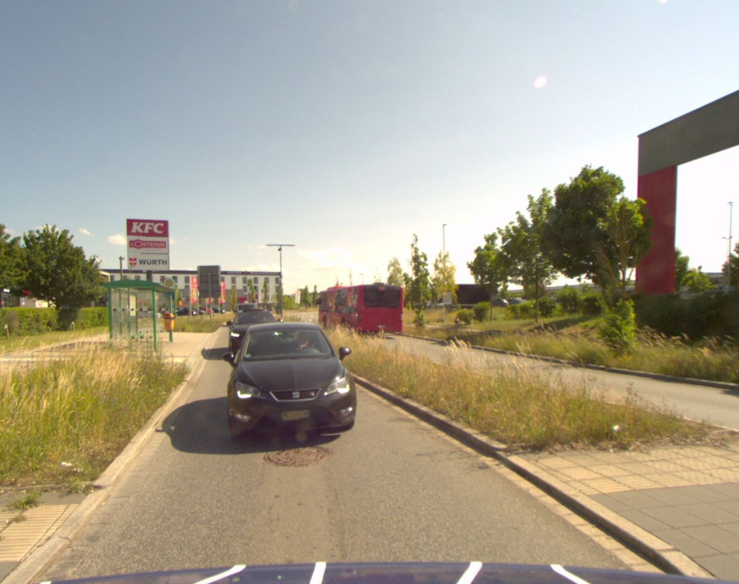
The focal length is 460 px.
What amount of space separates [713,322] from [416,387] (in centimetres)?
1570

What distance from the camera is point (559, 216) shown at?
81.6 ft

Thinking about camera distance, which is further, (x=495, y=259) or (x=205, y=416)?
(x=495, y=259)

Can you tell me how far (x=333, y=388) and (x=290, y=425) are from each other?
791 millimetres

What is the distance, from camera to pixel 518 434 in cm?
527

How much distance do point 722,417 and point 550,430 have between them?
4.69m

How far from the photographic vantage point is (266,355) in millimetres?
7444

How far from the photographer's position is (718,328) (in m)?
18.4

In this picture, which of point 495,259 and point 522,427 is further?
point 495,259

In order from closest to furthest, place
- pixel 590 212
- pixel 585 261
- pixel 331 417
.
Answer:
pixel 331 417 → pixel 590 212 → pixel 585 261

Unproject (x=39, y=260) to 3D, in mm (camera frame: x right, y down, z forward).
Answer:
(-19043, -1813, 24664)

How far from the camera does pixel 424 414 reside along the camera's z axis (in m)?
6.94

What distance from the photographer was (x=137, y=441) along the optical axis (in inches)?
218

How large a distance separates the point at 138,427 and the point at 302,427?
240 cm

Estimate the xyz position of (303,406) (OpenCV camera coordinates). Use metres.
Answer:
(-0.80, 1.35, 5.24)

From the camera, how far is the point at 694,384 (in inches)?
434

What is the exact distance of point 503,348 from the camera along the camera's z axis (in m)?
18.5

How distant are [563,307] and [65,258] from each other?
33.8 m

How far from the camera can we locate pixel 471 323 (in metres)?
36.1

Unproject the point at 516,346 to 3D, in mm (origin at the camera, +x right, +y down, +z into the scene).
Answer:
(5313, 2099, 17628)

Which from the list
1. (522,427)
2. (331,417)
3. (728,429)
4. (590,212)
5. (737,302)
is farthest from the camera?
(590,212)

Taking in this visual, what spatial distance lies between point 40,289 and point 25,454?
2738cm

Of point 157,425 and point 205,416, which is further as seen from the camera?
point 205,416
